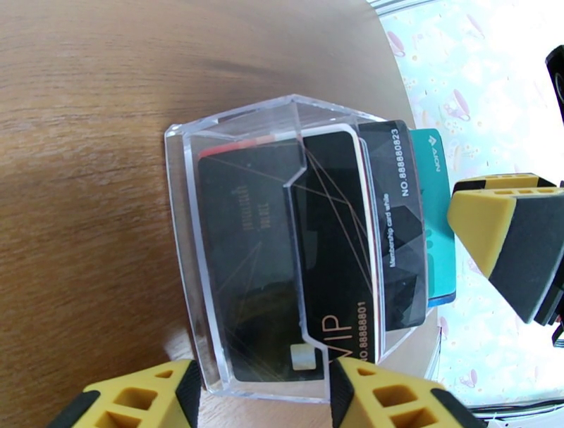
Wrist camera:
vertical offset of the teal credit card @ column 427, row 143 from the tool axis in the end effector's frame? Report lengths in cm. Up: 6.1 cm.
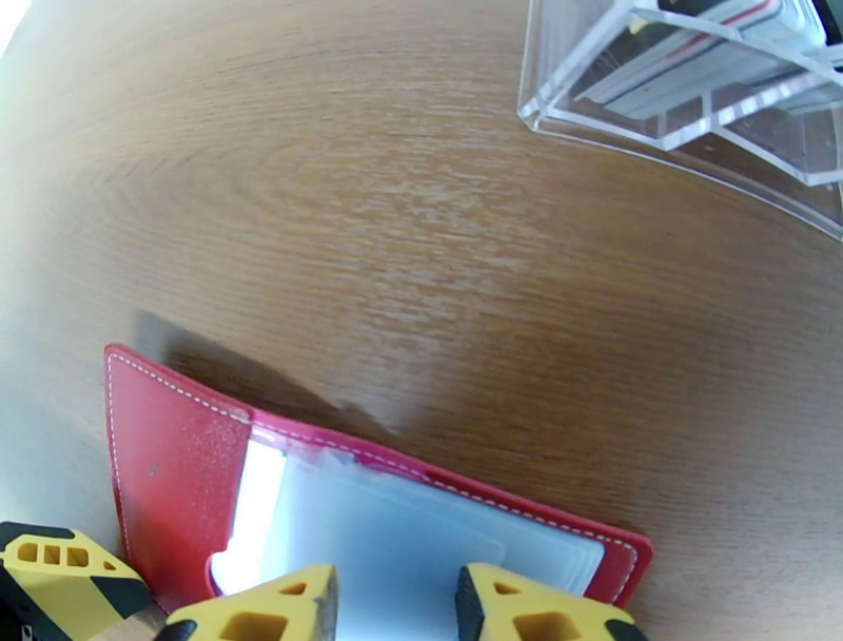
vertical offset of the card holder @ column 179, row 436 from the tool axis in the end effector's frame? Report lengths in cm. Up: 1.6 cm.
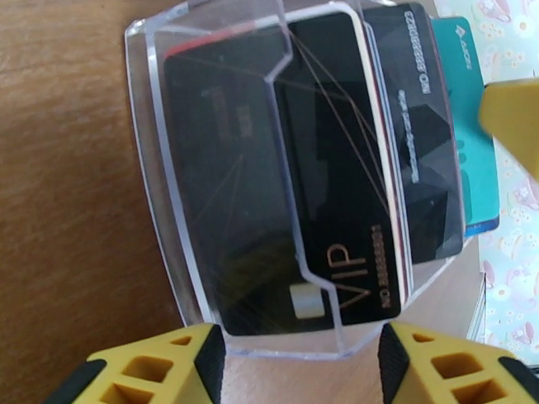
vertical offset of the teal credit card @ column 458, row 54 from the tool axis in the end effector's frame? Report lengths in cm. Up: 6.8 cm.
